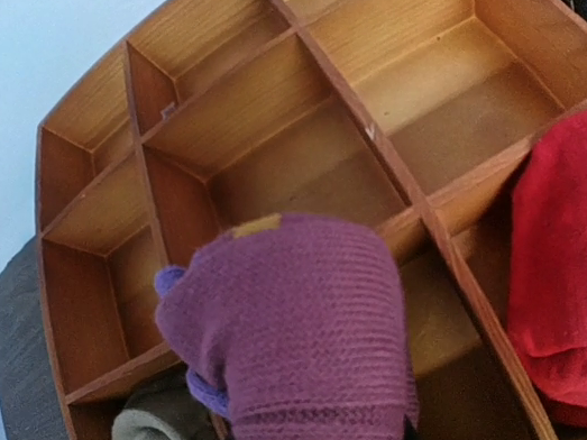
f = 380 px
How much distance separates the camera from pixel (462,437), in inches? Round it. That's 4 inches.
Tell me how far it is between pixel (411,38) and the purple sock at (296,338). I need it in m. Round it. 0.14 metres
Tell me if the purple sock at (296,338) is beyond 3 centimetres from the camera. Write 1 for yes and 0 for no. 1
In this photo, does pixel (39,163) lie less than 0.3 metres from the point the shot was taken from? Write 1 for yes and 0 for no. 1
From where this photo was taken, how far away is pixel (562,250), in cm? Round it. Roughly 8 centimetres.
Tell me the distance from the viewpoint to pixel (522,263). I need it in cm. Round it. Maybe 9 centimetres.
